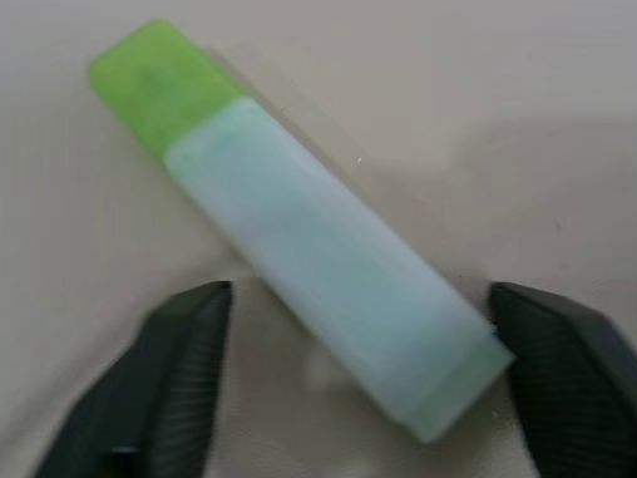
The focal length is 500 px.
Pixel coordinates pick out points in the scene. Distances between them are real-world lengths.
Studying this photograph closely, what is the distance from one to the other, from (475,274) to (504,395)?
0.99 inches

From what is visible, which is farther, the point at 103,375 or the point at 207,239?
the point at 207,239

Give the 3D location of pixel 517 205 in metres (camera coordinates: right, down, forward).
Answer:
(0.043, -0.007, 0.106)

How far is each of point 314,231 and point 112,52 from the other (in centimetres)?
6.1

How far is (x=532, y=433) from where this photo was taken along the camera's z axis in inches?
3.23

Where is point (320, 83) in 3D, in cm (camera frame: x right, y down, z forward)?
(0.0, -3.7, 11.8)

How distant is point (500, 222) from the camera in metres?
0.11

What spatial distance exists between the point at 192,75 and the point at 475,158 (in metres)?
0.06

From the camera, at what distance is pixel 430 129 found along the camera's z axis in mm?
113

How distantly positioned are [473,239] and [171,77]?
72 millimetres

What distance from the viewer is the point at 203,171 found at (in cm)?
9.9

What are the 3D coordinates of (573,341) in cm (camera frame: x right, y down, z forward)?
(3.8, 1.5, 7.1)

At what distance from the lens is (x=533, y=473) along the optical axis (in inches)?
3.43

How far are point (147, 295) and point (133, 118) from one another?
3.7 centimetres

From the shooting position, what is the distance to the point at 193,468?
0.07m

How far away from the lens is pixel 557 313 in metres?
0.08

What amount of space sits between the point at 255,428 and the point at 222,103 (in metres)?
0.07

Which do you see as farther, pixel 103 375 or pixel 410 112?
pixel 410 112

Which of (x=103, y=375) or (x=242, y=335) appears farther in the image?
(x=242, y=335)

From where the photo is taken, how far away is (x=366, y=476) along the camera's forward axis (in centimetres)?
8.9

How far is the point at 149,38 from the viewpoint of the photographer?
0.357ft
